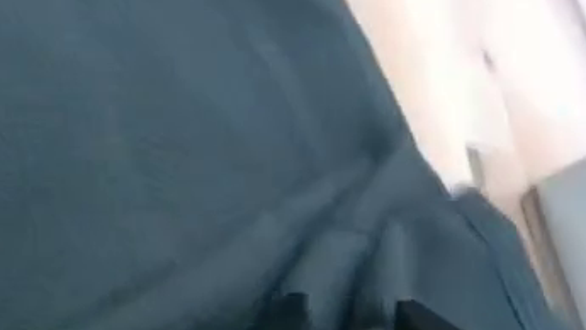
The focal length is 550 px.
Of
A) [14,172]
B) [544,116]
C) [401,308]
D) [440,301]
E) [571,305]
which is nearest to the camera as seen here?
[401,308]

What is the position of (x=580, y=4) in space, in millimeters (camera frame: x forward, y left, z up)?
(422, -216, 119)

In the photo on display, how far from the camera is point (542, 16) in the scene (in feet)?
1.23

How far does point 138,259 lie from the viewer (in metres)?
0.14

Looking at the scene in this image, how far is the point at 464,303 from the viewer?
0.587 ft

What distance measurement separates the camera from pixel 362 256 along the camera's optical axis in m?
0.17

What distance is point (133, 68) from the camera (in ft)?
0.53

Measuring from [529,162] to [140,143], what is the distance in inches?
8.38

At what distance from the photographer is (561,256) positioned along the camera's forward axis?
0.25 metres

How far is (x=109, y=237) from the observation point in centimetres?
14.0

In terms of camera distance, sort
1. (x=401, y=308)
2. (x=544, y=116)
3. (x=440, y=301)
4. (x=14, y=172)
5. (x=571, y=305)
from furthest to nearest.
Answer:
1. (x=544, y=116)
2. (x=571, y=305)
3. (x=440, y=301)
4. (x=14, y=172)
5. (x=401, y=308)

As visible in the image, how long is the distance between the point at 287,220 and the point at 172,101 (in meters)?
0.05

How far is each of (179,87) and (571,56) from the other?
30.5 centimetres

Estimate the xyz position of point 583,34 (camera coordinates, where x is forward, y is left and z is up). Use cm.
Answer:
(40.3, -20.9, 9.3)

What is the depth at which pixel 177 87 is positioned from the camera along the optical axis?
17.0 cm

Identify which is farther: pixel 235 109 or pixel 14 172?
pixel 235 109

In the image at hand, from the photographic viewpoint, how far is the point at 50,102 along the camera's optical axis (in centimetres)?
14.4

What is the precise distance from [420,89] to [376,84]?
47mm

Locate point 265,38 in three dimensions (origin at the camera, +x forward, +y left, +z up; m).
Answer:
(0.197, 0.009, 0.043)

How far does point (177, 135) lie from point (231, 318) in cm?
5.6

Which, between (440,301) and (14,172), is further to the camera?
(440,301)

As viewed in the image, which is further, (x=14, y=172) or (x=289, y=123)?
(x=289, y=123)

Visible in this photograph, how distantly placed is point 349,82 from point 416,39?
0.263 feet
